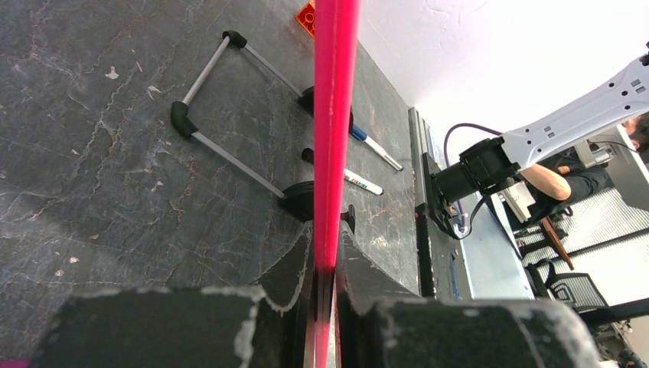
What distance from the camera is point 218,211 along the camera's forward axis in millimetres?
214

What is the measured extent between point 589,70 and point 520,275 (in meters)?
0.542

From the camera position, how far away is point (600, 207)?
3.586m

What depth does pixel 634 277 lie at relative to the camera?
3349mm

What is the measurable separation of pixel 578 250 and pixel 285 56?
452.2cm

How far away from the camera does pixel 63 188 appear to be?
0.496 feet

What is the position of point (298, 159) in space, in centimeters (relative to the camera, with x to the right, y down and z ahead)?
(-3.1, -2.6, 31.7)

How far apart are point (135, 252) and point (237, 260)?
61 millimetres

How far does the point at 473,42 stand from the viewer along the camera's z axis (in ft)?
2.428

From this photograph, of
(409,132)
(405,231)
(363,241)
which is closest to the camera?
(363,241)

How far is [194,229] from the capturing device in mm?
195

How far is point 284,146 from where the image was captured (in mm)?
308

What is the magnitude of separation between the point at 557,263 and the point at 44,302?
4505 millimetres

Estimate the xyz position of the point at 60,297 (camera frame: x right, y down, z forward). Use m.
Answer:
(-0.109, 0.045, 0.133)

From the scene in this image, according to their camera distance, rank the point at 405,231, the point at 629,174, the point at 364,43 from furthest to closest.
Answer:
the point at 629,174 > the point at 364,43 > the point at 405,231

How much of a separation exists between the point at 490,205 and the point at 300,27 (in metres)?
0.823

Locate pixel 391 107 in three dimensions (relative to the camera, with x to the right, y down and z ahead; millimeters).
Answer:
(125, -160, 678)

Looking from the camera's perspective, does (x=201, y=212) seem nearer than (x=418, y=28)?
Yes

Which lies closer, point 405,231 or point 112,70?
point 112,70

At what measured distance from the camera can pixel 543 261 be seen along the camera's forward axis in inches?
143.20

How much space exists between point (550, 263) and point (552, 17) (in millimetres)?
3645

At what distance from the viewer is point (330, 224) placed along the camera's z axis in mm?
78

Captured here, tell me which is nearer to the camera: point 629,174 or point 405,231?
point 405,231
